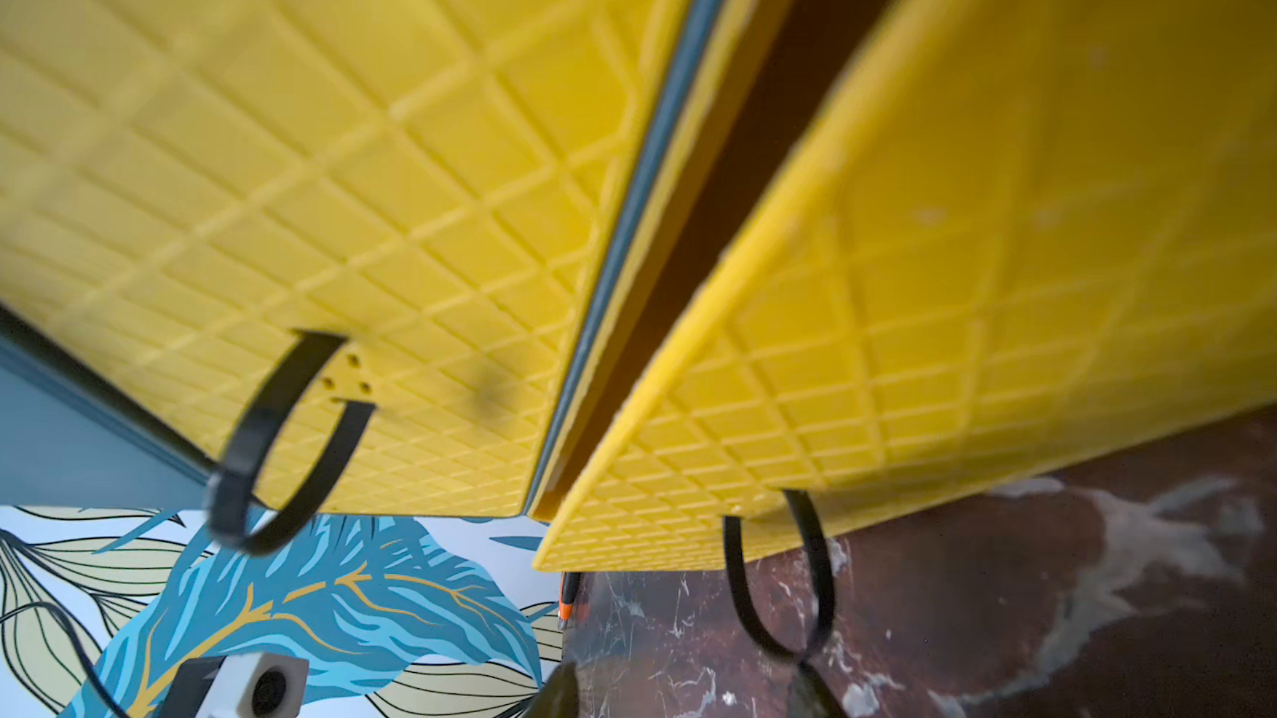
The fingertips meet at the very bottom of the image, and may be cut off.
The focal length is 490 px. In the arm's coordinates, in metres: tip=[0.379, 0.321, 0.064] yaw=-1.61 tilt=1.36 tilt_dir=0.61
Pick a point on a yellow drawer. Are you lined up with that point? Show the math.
Yellow drawer: pixel (1062, 245)
Going straight down, the gripper lands at: (894, 684)
Offset right in the image ≈ 0.082 m
Offset up in the image ≈ 0.035 m
Image right, in the arm's axes = (cos(yaw), sin(yaw)) = (cos(-1.61), sin(-1.61)) = (-0.039, -0.999)
Image up, in the arm's axes = (-sin(yaw), cos(yaw)) = (0.999, -0.039)
Move = offset right · image right + offset up · image up = 0.082 · (-0.039, -0.999) + 0.035 · (0.999, -0.039) = (0.032, -0.083) m
Target = tip + move = (0.379, 0.321) + (0.032, -0.083) = (0.411, 0.238) m
Distance to move = √(0.032² + (-0.083)²) = 0.089 m
Lined up (within 0.02 m)? 0.089 ≥ 0.02, so no
